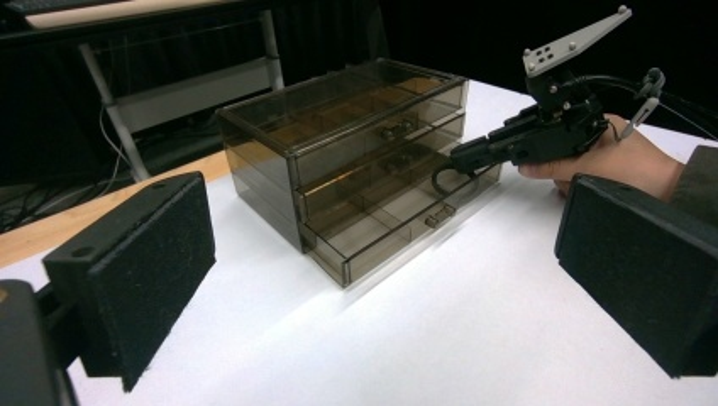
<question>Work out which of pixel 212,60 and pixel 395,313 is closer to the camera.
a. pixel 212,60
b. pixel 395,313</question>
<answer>b.</answer>
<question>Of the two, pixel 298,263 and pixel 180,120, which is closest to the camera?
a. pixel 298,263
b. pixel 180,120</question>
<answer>a.</answer>
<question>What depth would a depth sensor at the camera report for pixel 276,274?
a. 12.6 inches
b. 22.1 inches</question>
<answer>a.</answer>
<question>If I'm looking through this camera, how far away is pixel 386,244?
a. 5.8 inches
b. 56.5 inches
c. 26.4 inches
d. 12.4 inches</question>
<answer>d.</answer>
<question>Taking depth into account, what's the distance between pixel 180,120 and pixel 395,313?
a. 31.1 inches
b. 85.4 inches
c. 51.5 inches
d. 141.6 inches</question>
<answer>b.</answer>
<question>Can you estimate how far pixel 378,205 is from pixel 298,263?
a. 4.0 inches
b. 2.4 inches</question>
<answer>a.</answer>
